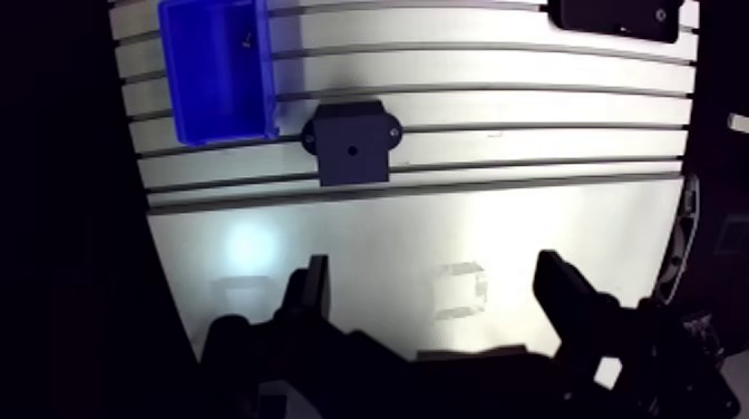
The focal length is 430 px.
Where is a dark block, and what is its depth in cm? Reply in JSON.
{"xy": [351, 143], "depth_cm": 43.4}
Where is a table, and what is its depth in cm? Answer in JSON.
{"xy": [503, 223], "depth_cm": 54.9}
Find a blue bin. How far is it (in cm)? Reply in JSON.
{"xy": [217, 69], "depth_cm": 45.9}
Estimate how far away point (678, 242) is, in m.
0.568
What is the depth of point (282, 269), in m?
0.572
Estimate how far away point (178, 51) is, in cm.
39.2
